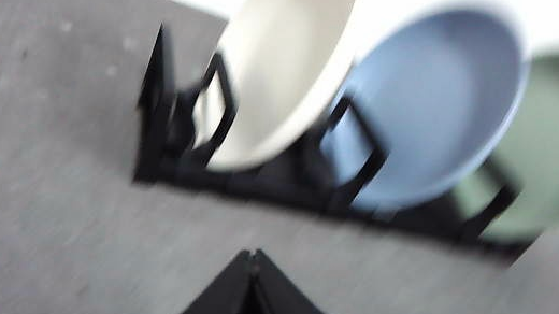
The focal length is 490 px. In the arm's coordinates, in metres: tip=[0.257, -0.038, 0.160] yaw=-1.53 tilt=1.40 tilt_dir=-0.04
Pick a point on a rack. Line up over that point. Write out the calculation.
Rack: at (254, 177)
Going straight down, the gripper lands: below the picture
Error right in the picture ≈ 0.051 m
Error up in the picture ≈ 0.229 m
Picture right, in the arm's axes = (cos(yaw), sin(yaw)) = (cos(-1.53), sin(-1.53)) = (0.041, -0.999)
Picture up, in the arm's axes = (-sin(yaw), cos(yaw)) = (0.999, 0.041)
Move = error right × picture right + error up × picture up = 0.051 × (0.041, -0.999) + 0.229 × (0.999, 0.041) = (0.231, -0.042) m
Goal = tip + move = (0.257, -0.038) + (0.231, -0.042) = (0.488, -0.080) m
Length of the move = √(0.231² + (-0.042)²) = 0.235 m
Already lined up (within 0.02 m)? 0.235 ≥ 0.02, so no
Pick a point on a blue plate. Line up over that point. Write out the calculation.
Blue plate: at (438, 106)
Going straight down, the gripper lands: below the picture
Error right in the picture ≈ 0.197 m
Error up in the picture ≈ 0.316 m
Picture right, in the arm's axes = (cos(yaw), sin(yaw)) = (cos(-1.53), sin(-1.53)) = (0.041, -0.999)
Picture up, in the arm's axes = (-sin(yaw), cos(yaw)) = (0.999, 0.041)
Move = error right × picture right + error up × picture up = 0.197 × (0.041, -0.999) + 0.316 × (0.999, 0.041) = (0.324, -0.184) m
Goal = tip + move = (0.257, -0.038) + (0.324, -0.184) = (0.581, -0.222) m
Length of the move = √(0.324² + (-0.184)²) = 0.373 m
Already lined up (within 0.02 m)? 0.373 ≥ 0.02, so no
